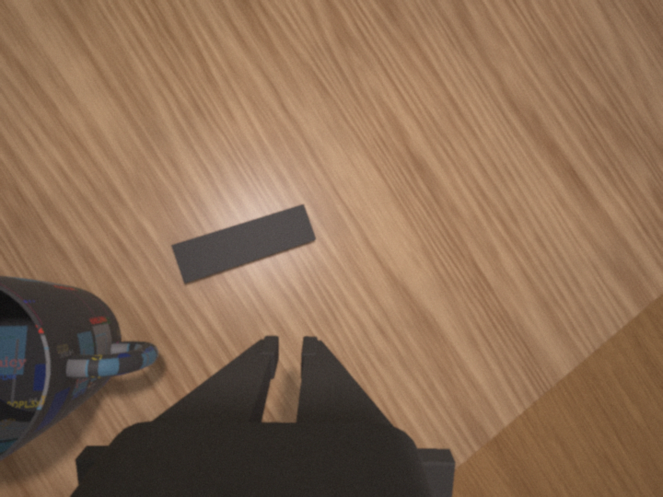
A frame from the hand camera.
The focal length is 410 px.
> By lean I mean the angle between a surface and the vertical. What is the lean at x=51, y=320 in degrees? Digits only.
0
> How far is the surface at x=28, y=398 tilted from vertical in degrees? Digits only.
90
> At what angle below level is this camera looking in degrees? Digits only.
77
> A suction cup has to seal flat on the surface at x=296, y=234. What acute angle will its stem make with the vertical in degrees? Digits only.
0
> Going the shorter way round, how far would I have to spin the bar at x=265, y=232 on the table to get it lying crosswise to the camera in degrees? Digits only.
20
